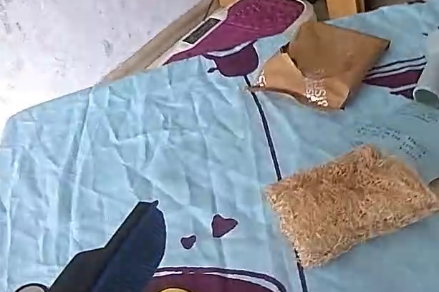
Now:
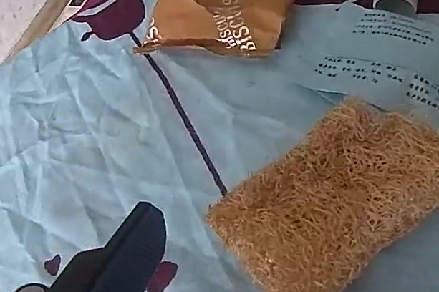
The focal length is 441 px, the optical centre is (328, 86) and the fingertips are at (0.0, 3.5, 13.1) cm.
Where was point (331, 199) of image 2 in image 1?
[341, 193]
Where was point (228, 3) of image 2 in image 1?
[316, 72]
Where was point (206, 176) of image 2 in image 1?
[273, 176]
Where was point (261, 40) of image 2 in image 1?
[332, 100]
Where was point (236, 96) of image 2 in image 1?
[306, 134]
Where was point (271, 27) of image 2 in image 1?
[340, 93]
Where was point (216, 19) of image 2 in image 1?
[306, 81]
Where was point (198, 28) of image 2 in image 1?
[292, 84]
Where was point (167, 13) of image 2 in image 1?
[273, 69]
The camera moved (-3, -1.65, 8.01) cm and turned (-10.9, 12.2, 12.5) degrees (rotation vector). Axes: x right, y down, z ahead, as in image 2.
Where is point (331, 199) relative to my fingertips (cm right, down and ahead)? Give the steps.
In image 1: (341, 193)
Lens distortion: small
Without the rotation = (341, 193) rotated by (10.9, -12.2, -12.5) degrees = (261, 113)
Parallax in y = 113 - 199 = -86 px
Pixels from centre = 113 - 86 = 27 px
Depth = (focal length × move down - pixels from centre × move ahead) / parallax = (441 × (-1.65) - 27 × 8.01) / (-86) = (-727.65 - 216.27) / (-86) = -943.92 / (-86) = 11.0 cm
Right of the camera = (x - centre x) × depth / focal length = (331 - 328) × 11.0 / 441 = 0.1 cm
Down from the camera = (y - centre y) × depth / focal length = (199 - 86) × 11.0 / 441 = 2.8 cm
From the fingertips = (right, down, depth) - fingertips = (0.1, 2.8, 11.0) - (0.0, 3.5, 13.1) = (0.1, -0.7, -2.1) cm
Would closing now pinch that exact spot? maybe
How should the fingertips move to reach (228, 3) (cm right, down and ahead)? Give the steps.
In image 1: (316, 72)
Lens distortion: too large to triangulate
Estimated depth ≈ 18.9 cm
Right of the camera ≈ -4.5 cm
Down from the camera ≈ -3.7 cm
From the fingertips = (right, down, depth) - fingertips = (-4.5, -3.7, 18.9) - (0.0, 3.5, 13.1) = (-4.5, -7.2, 5.8) cm
Would closing now pinch that exact spot? no
